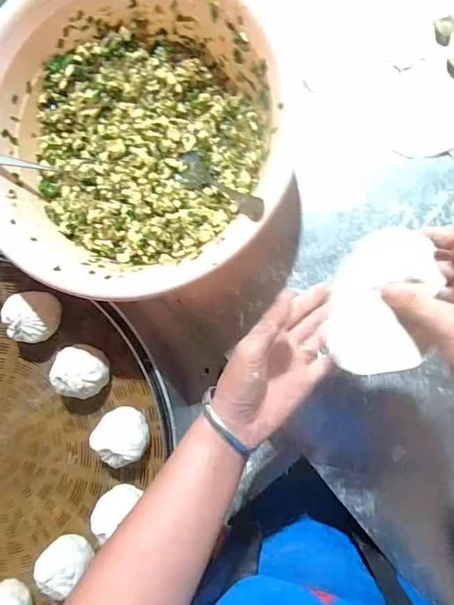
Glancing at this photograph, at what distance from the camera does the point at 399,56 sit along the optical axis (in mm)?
504

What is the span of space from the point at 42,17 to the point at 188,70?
16.2 cm

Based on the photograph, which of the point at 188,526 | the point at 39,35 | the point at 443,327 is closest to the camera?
the point at 443,327

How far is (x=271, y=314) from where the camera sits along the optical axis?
325 millimetres

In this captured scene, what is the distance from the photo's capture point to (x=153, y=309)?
0.614 metres

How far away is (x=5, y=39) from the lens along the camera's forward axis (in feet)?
1.450

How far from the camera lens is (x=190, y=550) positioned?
1.060ft

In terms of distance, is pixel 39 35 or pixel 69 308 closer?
pixel 39 35

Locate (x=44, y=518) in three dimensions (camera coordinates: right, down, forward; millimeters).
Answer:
(-235, 277, 577)

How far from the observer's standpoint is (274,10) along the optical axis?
19.35 inches

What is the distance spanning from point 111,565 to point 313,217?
0.399m

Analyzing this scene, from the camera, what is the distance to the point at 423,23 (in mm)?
496

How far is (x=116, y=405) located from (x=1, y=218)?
260mm

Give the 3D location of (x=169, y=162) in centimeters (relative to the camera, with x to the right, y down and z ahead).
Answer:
(-6.9, -17.0, 52.1)

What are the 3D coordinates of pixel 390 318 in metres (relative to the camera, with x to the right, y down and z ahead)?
(0.124, 0.012, 0.335)

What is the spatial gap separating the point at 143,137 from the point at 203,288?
7.78 inches

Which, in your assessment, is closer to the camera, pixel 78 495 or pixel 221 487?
pixel 221 487

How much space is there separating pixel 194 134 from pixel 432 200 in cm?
29.2

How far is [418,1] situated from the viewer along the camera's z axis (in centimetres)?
49.2

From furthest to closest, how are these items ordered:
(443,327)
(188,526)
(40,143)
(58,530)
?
1. (58,530)
2. (40,143)
3. (188,526)
4. (443,327)

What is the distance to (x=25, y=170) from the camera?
50.7 centimetres

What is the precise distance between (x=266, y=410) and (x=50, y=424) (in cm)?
35.5

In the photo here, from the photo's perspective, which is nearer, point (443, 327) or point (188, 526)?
point (443, 327)
